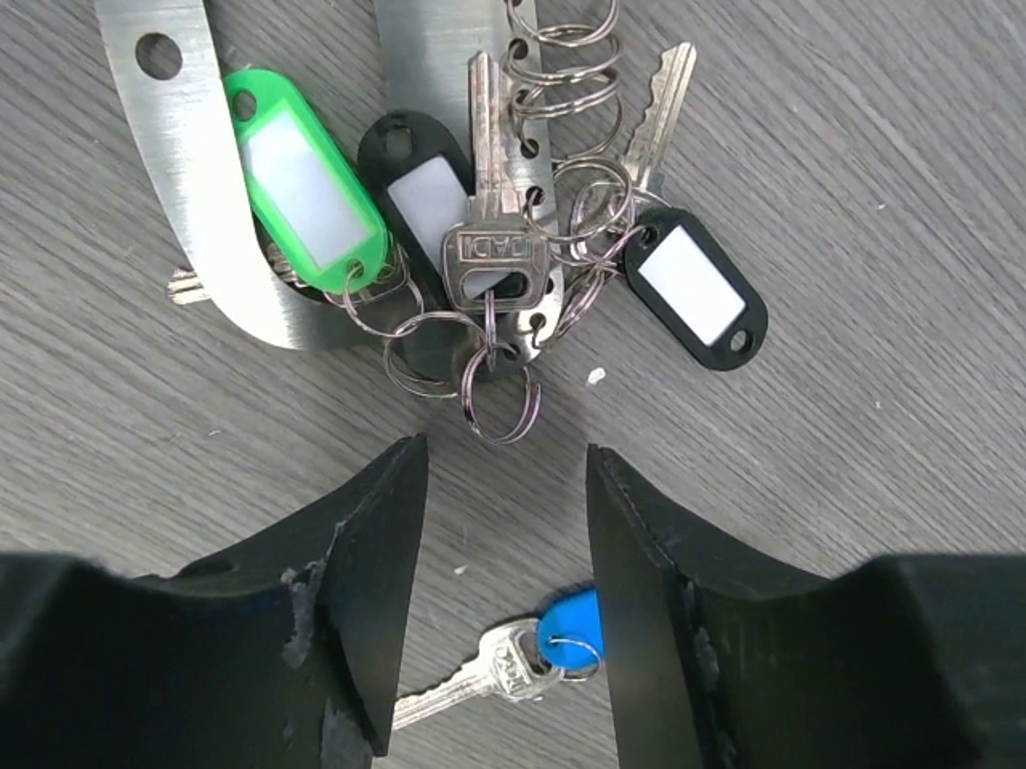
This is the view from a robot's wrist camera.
If the arm must approach the silver key seen at [492, 244] from the side without crossing over the green tag seen at [311, 204] in the image, should it come from the left or right? Answer: Right.
Which piece, right or left, would the green tag seen at [311, 204] land in if the picture were sliced top to bottom at a point between the green tag seen at [311, 204] and the silver key seen at [492, 244]? Answer: Left.
Were the photo printed and hung upside down on a wall, which of the green tag seen at [311, 204] or the blue key seen at [571, 620] would be seen nearer the ceiling? Answer: The blue key.
